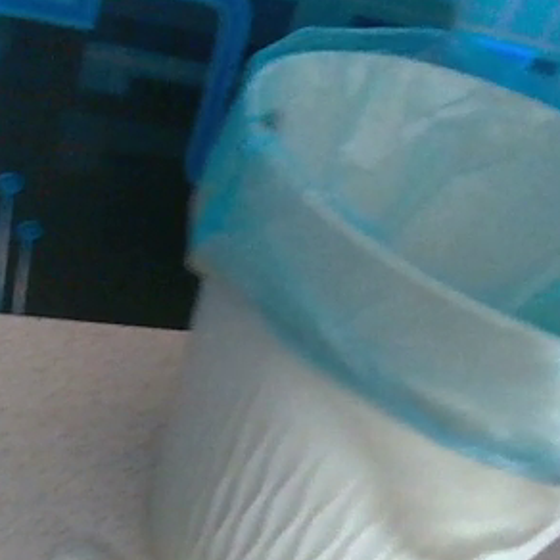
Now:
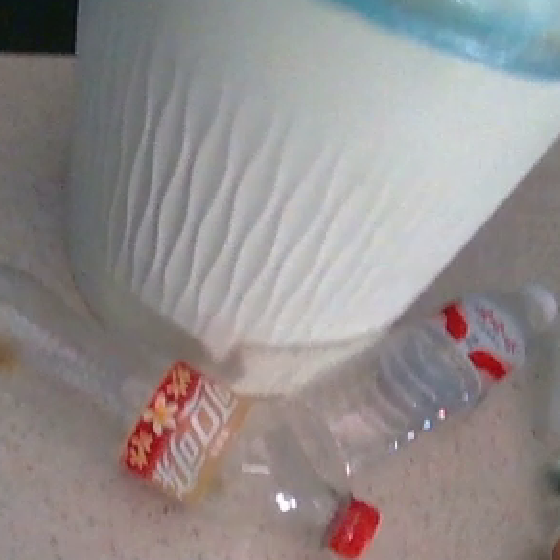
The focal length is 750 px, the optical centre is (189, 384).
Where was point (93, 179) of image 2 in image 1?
[182, 478]
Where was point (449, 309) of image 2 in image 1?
out of view
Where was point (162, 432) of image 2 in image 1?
out of view
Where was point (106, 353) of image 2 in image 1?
out of view
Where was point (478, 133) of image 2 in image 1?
[521, 515]
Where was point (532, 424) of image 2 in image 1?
out of view
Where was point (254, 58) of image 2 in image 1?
[333, 440]
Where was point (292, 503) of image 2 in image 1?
out of view
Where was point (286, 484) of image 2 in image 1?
out of view
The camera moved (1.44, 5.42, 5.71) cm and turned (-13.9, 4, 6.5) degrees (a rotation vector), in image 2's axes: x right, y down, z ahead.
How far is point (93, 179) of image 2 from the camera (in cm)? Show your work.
In image 1: (182, 478)
Lens distortion: small
With the camera's turn undone = (182, 478) rotated by (13.9, -4, -6.5) degrees = (130, 299)
Disparity in y = 299 - 179 = 120 px
Pixels from centre = 299 - 384 = -85 px
Depth = (focal length · move down - pixels from centre · move ahead) / disparity = (750 · 5.42 - (-85) · 5.71) / 120 = (4065 - (-485.35)) / 120 = 4550.35 / 120 = 37.9 cm
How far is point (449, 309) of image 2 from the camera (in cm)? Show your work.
In image 1: out of view, so can't triangulate
Estimated depth ≈ 43.5 cm
